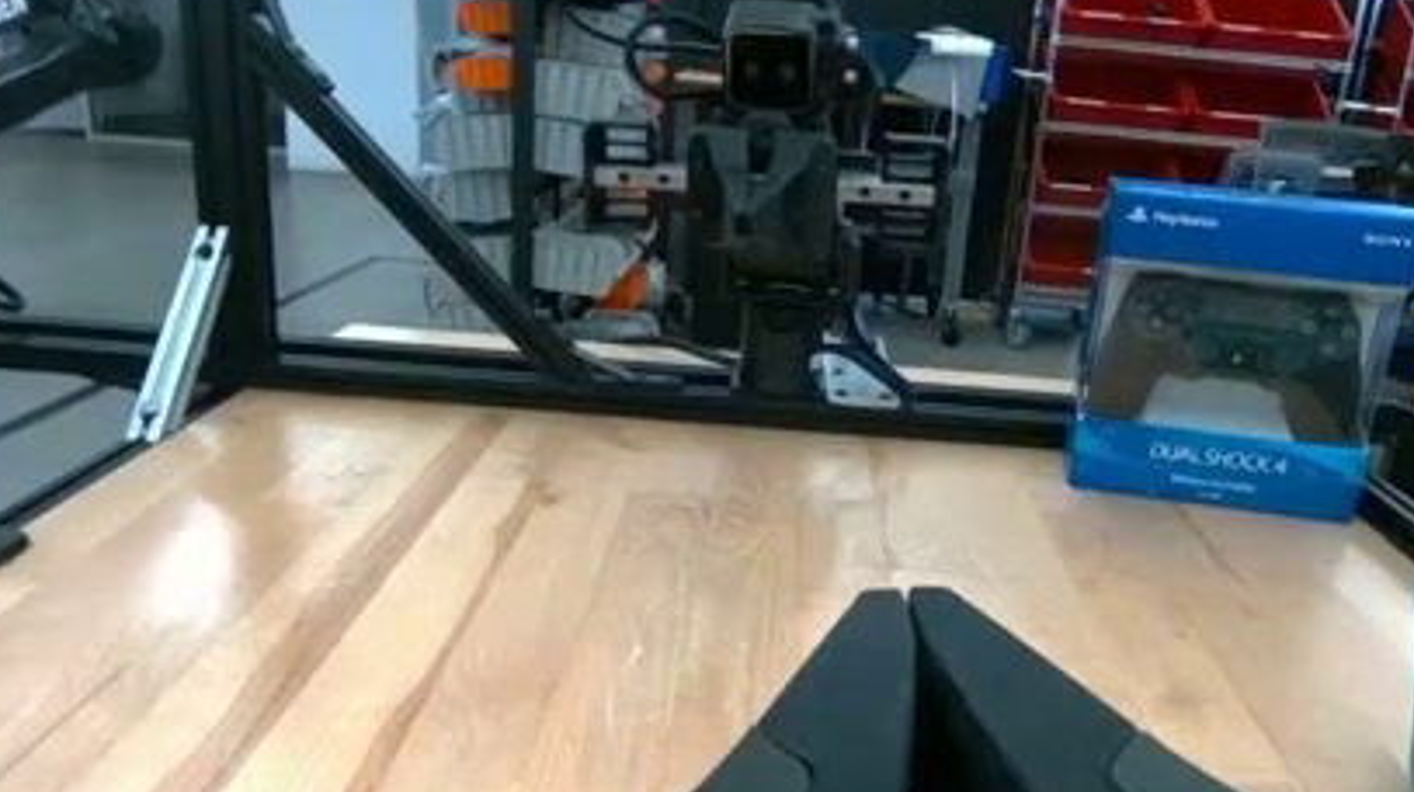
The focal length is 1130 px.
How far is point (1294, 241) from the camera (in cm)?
61.5
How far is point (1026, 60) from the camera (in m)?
3.695
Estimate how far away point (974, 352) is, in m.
3.660
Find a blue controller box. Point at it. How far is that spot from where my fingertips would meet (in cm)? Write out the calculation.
Where the fingertips would meet: pixel (897, 633), depth ≈ 10.9 cm
Blue controller box: pixel (1252, 283), depth ≈ 63.2 cm
Ahead = object depth - fingertip depth = 63.2 - 10.9 = 52.3 cm
Right of the fingertips ≈ 25.1 cm
Down from the fingertips ≈ -10.7 cm
Straight-line distance = √(ahead² + right² + down²) = √(52.3² + 25.1² + (-10.7)²) = 59.0 cm
